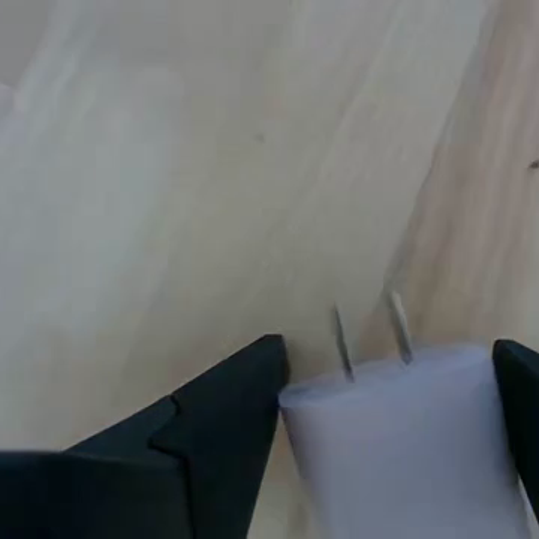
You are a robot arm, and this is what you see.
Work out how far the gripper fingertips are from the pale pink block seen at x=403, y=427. Approx. 0.026 m
